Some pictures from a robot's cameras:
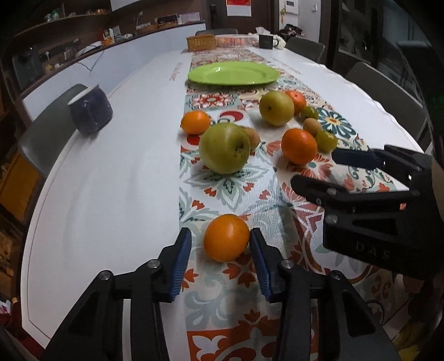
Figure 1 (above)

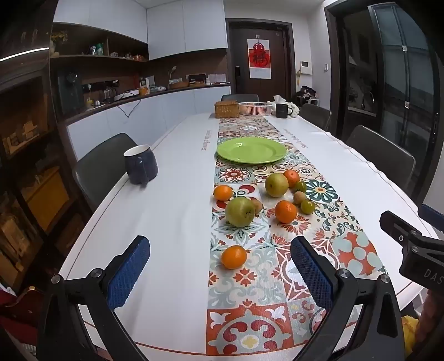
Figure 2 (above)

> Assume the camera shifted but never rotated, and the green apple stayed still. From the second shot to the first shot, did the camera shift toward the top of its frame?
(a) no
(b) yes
a
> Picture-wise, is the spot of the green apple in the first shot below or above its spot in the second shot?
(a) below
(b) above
b
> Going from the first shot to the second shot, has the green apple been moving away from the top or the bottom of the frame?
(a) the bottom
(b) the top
b
